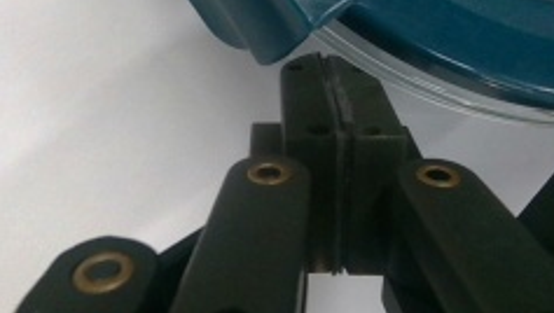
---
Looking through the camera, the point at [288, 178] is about 0.08 m away.
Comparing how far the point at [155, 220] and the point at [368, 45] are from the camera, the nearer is the point at [368, 45].
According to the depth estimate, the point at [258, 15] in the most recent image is 0.07 m from the camera.
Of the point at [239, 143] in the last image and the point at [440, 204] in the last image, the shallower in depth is the point at [440, 204] in the last image.
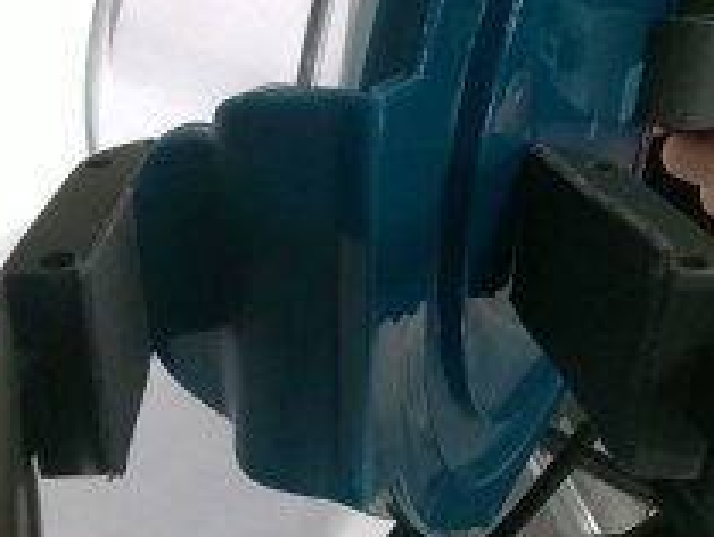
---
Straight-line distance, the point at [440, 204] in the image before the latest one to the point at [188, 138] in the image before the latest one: 0.08 m.
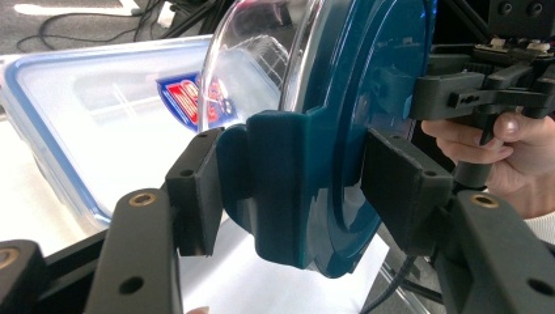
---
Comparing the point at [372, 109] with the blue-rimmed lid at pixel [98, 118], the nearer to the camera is the point at [372, 109].
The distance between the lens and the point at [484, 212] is 0.07 m.
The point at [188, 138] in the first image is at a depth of 0.13 m.
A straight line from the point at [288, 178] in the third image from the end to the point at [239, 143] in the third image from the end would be 0.06 m long.
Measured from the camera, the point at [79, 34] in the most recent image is 1.23 m away.
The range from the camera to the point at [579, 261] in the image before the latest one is 0.10 m.
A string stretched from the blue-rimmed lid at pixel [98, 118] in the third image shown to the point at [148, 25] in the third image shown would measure 1.58 m.
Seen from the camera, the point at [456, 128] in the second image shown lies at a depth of 0.09 m.
